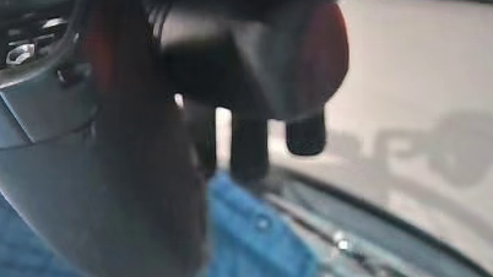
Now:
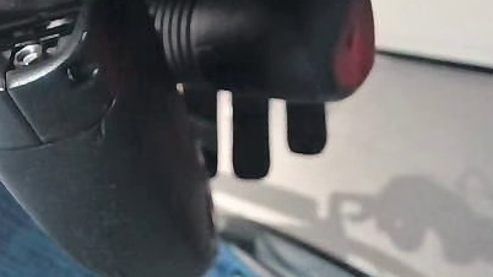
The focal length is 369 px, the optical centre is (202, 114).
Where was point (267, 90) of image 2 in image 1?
on the gripper
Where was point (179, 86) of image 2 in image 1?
on the gripper
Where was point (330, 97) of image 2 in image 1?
on the gripper
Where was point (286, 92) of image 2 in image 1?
on the gripper
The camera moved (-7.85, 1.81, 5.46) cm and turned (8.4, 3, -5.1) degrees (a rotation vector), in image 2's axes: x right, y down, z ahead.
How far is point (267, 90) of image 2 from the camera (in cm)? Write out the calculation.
In image 1: it moves with the camera, so can't triangulate
Estimated depth: about 8.7 cm
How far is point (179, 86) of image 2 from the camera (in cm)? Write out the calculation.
In image 1: it moves with the camera, so can't triangulate
Estimated depth: about 8.8 cm
